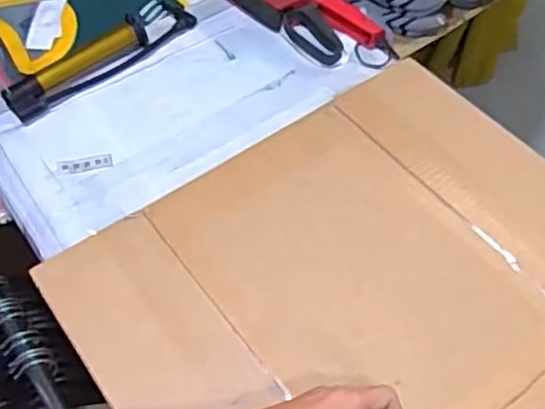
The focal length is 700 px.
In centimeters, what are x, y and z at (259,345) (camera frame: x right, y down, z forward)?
(-1.2, 12.8, 63.7)

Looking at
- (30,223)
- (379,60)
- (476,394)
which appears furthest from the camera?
(379,60)

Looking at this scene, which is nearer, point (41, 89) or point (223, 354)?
point (223, 354)

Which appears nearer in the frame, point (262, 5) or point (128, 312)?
point (128, 312)

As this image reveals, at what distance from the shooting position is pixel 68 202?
2.393ft

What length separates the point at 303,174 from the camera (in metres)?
0.745

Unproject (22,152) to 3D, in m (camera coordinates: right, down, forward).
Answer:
(-0.278, -0.058, 0.762)

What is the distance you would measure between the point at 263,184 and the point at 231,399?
0.761ft

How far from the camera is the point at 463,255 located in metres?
0.695

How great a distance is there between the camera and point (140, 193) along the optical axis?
738 mm

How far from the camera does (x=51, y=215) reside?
0.729 m

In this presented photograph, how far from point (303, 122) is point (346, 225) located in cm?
15.2

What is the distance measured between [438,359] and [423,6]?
1.994 ft

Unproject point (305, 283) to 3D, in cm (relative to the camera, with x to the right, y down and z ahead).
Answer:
(3.1, 7.5, 67.4)

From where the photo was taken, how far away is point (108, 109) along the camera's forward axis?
0.809 metres

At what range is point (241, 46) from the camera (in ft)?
2.896

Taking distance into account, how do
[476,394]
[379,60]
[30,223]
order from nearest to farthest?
[476,394] < [30,223] < [379,60]

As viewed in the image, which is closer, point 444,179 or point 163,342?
point 163,342

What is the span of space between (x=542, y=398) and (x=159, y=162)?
0.442 meters

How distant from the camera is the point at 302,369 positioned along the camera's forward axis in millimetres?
623

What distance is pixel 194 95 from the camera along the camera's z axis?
2.753 ft

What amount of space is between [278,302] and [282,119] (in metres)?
0.237

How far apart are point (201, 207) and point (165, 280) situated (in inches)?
3.52
